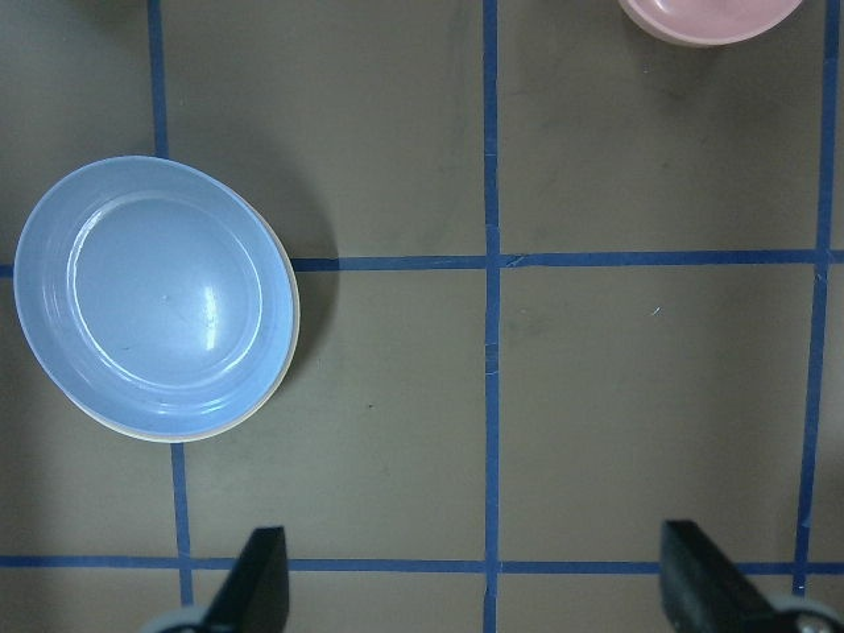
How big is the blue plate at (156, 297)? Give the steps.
True size ≈ 20.8 cm
Edges: (49, 191), (262, 404)
Apparent size = √((262 − 49)² + (404 − 191)²) = 301 px
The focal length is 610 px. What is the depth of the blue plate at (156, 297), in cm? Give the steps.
Depth = focal length × true size ÷ apparent size = 610 × 20.8 ÷ 301 = 42.2 cm
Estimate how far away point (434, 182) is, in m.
0.452
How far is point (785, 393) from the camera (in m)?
0.455
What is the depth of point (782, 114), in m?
0.435
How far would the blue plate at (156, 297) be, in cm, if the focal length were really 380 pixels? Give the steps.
Depth = focal length × true size ÷ apparent size = 380 × 20.8 ÷ 301 = 26.3 cm
